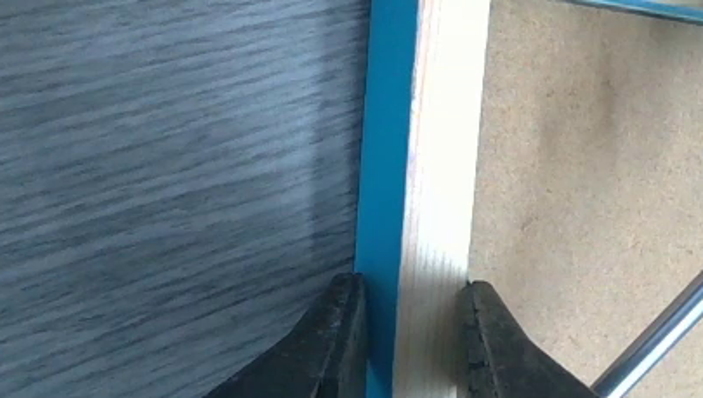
Guess how far point <37, 242> is from the lens. Use m. A rough figure will do. Format: JSON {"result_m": 0.13}
Could you estimate how far point <229, 185> is from the camera? Use m. A rough figure will do. Format: JSON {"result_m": 0.14}
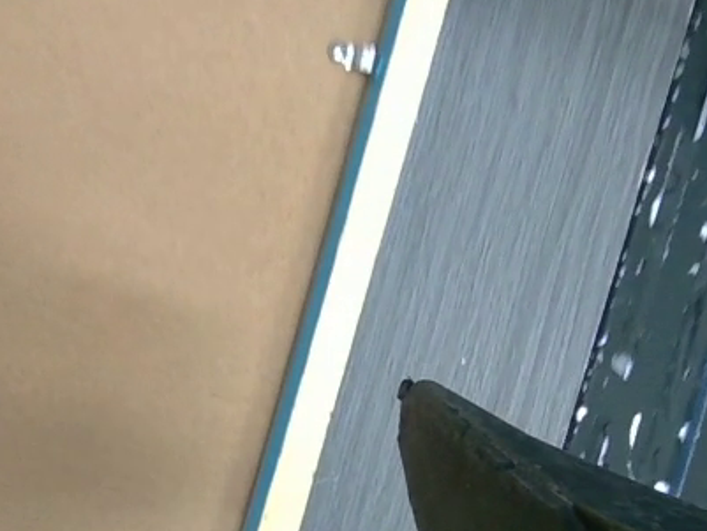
Guess how far point <547, 523> is from the lens. Use m. A rough figure will do. Format: JSON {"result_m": 0.09}
Could you estimate how far point <462, 25> is from the camera? Use m. A rough figure will do. Format: JSON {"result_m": 0.30}
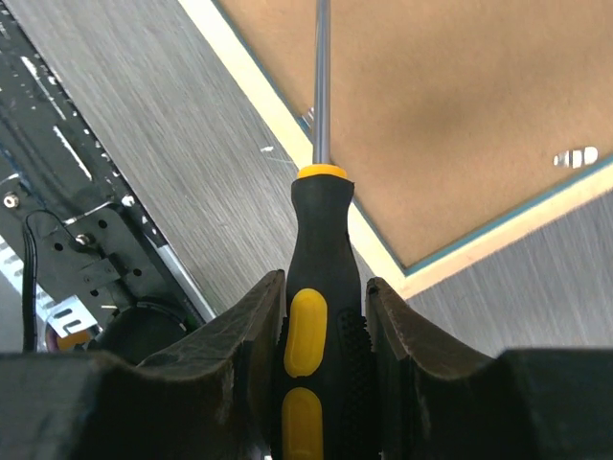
Guess how far point <462, 302> is from the lens. Use m. A rough figure will do. Format: JSON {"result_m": 0.29}
Could you estimate how far point <161, 238> is from the camera? Use m. A rough figure will do. Format: JSON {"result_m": 0.30}
